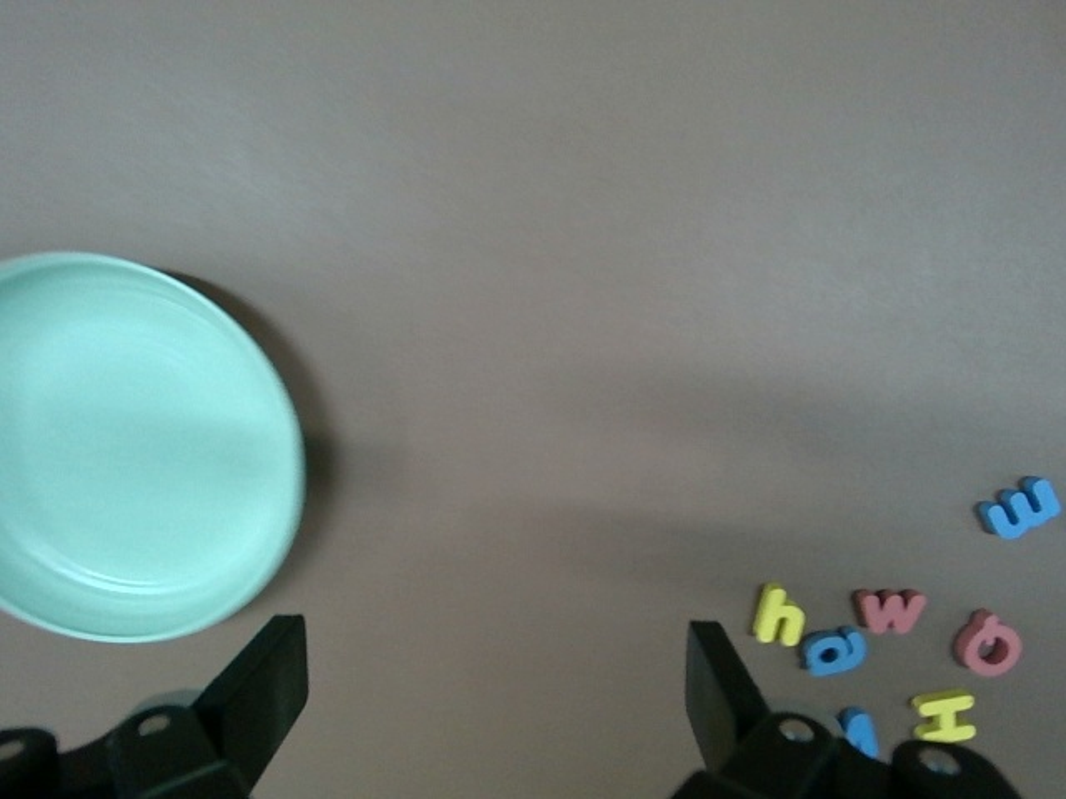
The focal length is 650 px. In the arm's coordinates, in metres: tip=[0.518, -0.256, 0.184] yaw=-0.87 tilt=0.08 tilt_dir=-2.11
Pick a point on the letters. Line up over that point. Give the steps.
Letters: pixel (891, 613)
Spot straight below the gripper: (510, 465)
Offset right in the picture ~ 0.216 m
Offset up in the picture ~ -0.092 m
Picture right, in the arm's axes = (cos(yaw), sin(yaw)) = (cos(-0.87), sin(-0.87)) = (0.645, -0.764)
Picture up, in the arm's axes = (-sin(yaw), cos(yaw)) = (0.764, 0.645)
Move = offset right * picture right + offset up * picture up = 0.216 * (0.645, -0.764) + (-0.092) * (0.764, 0.645) = (0.069, -0.224) m
New position = tip + move = (0.518, -0.256) + (0.069, -0.224) = (0.587, -0.480) m
Distance to move = sqrt(0.069**2 + (-0.224)**2) = 0.234 m
Lined up before the move (within 0.02 m)? 0.234 >= 0.02, so no
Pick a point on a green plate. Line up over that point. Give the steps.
Green plate: pixel (134, 450)
Spot straight below the gripper: (510, 465)
Offset right in the picture ~ -0.199 m
Offset up in the picture ~ 0.014 m
Picture right, in the arm's axes = (cos(yaw), sin(yaw)) = (cos(-0.87), sin(-0.87)) = (0.645, -0.764)
Picture up, in the arm's axes = (-sin(yaw), cos(yaw)) = (0.764, 0.645)
Move = offset right * picture right + offset up * picture up = -0.199 * (0.645, -0.764) + 0.014 * (0.764, 0.645) = (-0.118, 0.161) m
New position = tip + move = (0.518, -0.256) + (-0.118, 0.161) = (0.400, -0.095) m
Distance to move = sqrt((-0.118)**2 + 0.161**2) = 0.200 m
Lined up before the move (within 0.02 m)? 0.200 >= 0.02, so no
